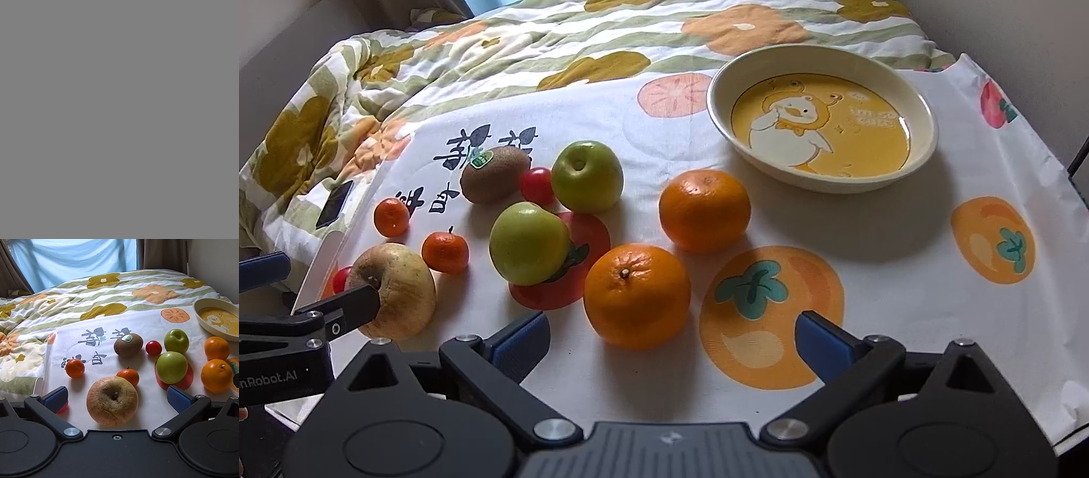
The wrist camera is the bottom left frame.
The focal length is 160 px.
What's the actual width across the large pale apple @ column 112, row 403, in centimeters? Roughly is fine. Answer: 7 cm
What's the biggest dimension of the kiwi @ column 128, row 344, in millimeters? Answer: 61 mm
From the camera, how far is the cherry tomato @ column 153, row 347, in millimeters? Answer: 296 mm
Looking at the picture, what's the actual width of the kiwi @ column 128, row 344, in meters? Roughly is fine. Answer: 0.04 m
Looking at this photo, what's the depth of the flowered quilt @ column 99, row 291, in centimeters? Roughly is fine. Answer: 102 cm
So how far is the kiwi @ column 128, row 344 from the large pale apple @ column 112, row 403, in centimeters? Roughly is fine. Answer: 14 cm
